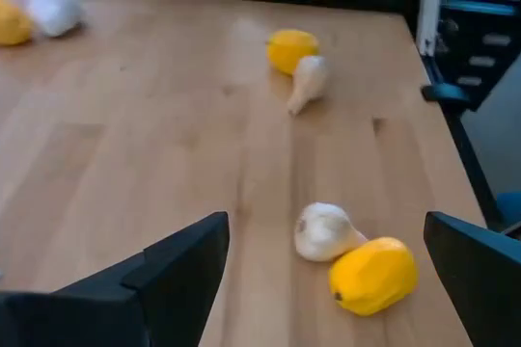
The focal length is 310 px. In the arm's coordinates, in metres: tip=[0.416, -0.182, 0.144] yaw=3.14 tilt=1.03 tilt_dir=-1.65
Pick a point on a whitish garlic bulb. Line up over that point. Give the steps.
Whitish garlic bulb: at (324, 231)
Going straight down, the gripper lands at: (287, 330)
Gap right in the image ≈ 0.022 m
Gap up in the image ≈ 0.057 m
Image right, in the arm's axes = (cos(yaw), sin(yaw)) = (cos(3.14), sin(3.14)) = (-1.000, 0.002)
Image up, in the arm's axes = (-sin(yaw), cos(yaw)) = (-0.002, -1.000)
Move = gap right * image right + gap up * image up = 0.022 * (-1.000, 0.002) + 0.057 * (-0.002, -1.000) = (-0.022, -0.057) m
Goal = tip + move = (0.416, -0.182) + (-0.022, -0.057) = (0.394, -0.239) m
Length of the move = sqrt((-0.022)^2 + (-0.057)^2) = 0.061 m
Lined up before moving (within 0.02 m)? 0.061 >= 0.02, so no
